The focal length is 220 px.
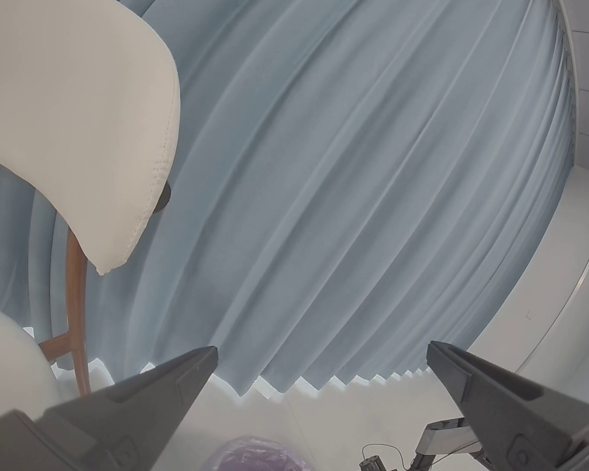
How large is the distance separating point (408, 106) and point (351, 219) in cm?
32.6

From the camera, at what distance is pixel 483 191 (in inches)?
28.30

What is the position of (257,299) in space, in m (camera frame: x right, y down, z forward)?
(-0.107, 0.179, 0.618)

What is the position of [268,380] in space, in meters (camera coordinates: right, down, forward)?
(-0.111, 0.560, 0.774)

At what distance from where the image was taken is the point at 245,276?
47.6 cm

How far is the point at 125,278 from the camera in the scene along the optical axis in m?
0.408

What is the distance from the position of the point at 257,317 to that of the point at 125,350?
1.156 feet

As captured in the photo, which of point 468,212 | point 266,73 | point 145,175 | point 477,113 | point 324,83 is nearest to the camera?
point 145,175

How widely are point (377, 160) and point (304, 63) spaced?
0.912ft

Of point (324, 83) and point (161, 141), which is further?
point (324, 83)

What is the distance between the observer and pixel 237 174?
45.7 centimetres

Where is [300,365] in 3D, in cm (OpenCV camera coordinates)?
(1.5, 46.2, 72.9)

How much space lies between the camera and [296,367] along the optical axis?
2.411 feet

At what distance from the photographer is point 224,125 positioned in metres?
0.340

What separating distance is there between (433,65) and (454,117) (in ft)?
0.570

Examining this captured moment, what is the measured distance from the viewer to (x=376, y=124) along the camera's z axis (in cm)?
50.0

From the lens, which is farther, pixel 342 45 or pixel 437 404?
pixel 437 404

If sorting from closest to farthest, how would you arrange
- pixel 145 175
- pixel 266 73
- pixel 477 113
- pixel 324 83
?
pixel 145 175, pixel 266 73, pixel 324 83, pixel 477 113

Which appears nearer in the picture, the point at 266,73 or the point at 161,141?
the point at 161,141

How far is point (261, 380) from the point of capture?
30.66 inches

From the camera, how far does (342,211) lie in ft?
1.765

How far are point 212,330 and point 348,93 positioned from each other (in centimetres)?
61.2

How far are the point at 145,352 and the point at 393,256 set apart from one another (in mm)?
765
